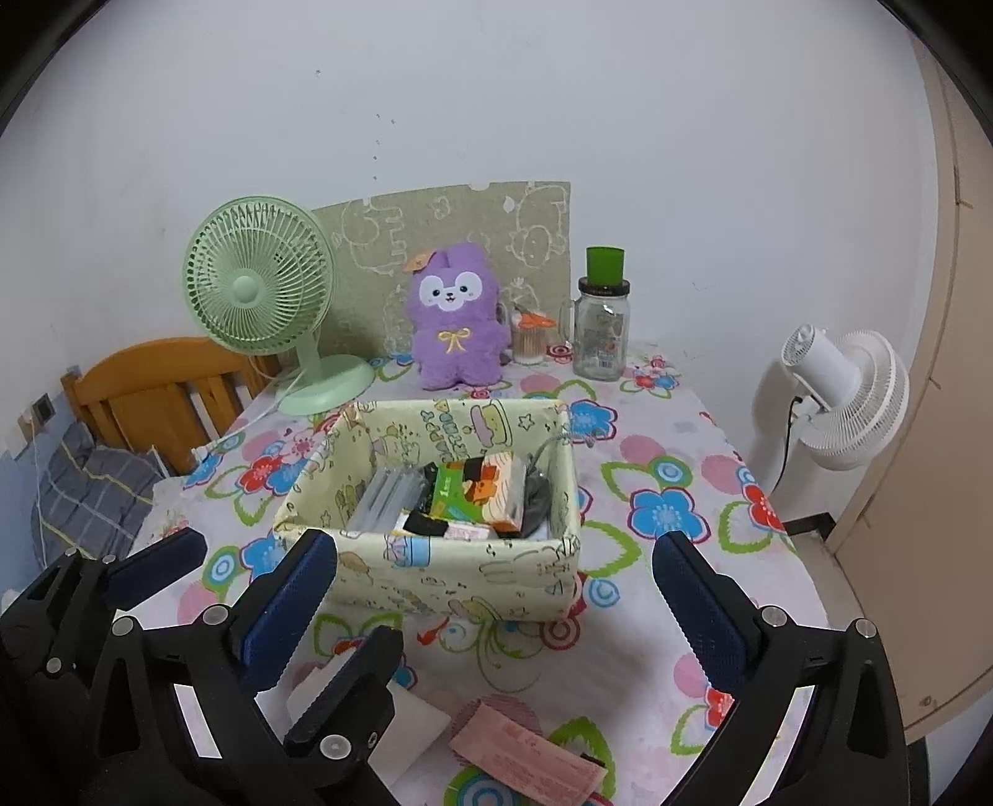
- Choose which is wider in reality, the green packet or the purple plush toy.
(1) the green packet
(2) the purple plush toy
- (2)
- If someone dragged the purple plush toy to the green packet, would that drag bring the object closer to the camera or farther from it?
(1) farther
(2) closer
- (2)
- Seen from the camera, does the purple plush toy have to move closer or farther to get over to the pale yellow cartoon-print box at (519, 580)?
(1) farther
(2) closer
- (2)
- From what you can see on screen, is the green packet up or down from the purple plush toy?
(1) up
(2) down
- (2)
